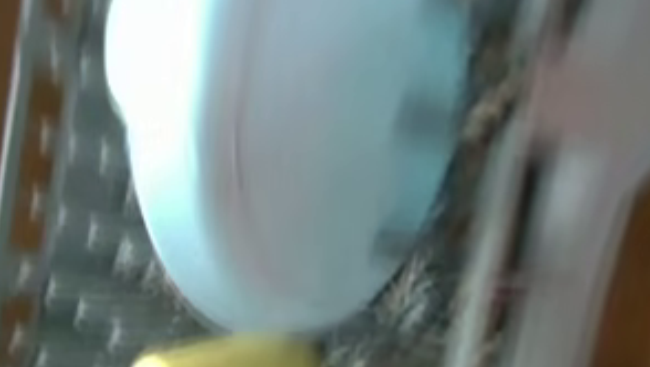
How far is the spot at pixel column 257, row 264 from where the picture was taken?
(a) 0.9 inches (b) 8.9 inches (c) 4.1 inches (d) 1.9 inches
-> (b)
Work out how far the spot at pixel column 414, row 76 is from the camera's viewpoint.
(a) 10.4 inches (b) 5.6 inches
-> (a)
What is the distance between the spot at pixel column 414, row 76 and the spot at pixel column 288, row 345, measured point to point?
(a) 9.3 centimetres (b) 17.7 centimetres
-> (b)
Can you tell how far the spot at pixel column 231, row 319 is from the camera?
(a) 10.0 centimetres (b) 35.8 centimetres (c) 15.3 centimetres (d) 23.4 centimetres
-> (d)
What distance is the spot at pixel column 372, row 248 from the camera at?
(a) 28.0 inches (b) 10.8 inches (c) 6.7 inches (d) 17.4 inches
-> (b)
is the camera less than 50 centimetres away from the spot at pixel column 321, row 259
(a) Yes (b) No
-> (a)
